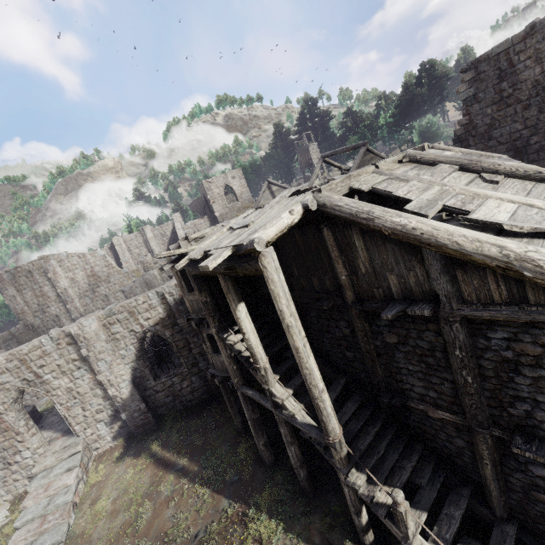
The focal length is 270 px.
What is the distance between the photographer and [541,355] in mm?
4793

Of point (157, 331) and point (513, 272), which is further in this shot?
point (157, 331)

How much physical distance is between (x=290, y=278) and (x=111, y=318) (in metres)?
11.3

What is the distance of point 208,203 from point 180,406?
30188 millimetres

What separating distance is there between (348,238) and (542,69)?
14.1 metres

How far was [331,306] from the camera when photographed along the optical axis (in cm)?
824

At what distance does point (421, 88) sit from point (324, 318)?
64052mm

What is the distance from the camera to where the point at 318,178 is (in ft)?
170

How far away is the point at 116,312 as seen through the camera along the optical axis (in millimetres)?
14859

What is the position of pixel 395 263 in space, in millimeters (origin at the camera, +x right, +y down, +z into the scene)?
(2792, -203, 6184)

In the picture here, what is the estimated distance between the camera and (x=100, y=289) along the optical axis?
32.6m

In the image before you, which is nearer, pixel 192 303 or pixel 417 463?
pixel 417 463

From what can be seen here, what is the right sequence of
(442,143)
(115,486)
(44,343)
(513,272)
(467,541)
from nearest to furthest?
(513,272) < (467,541) < (442,143) < (115,486) < (44,343)

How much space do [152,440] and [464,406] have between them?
51.4 feet

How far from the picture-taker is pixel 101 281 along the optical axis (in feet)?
107

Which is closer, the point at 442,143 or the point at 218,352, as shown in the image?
the point at 218,352

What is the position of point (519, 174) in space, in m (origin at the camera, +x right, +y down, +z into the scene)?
(6.72, -2.67, 7.41)

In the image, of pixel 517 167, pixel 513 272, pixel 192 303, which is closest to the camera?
pixel 513 272

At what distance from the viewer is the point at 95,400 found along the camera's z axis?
50.1 feet

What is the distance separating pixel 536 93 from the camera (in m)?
12.6

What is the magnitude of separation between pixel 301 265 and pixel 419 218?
3702mm

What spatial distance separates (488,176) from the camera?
7.59m

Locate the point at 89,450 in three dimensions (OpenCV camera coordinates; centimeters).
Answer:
(-1035, 1011, 1545)
